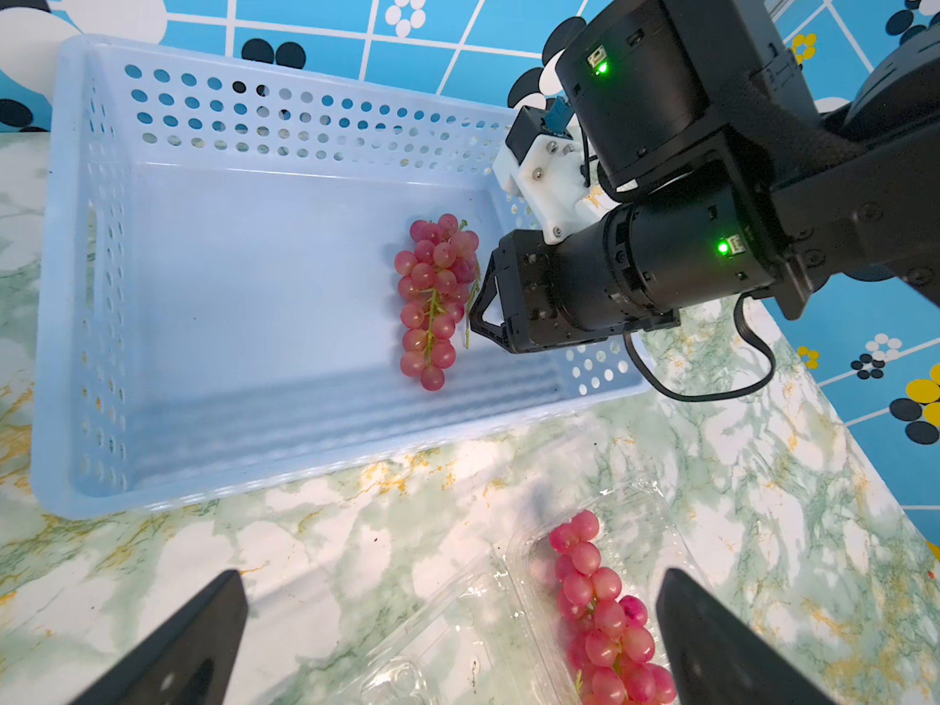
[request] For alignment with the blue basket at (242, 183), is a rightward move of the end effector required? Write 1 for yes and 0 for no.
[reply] 0
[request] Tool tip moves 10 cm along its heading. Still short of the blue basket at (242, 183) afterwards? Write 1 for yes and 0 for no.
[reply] 1
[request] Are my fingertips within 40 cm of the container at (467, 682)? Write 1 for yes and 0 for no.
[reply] 1
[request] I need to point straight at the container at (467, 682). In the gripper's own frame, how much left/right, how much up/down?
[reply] 1.5 cm right, then 19.5 cm down
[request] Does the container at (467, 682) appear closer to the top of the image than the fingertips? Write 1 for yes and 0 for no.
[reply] 0
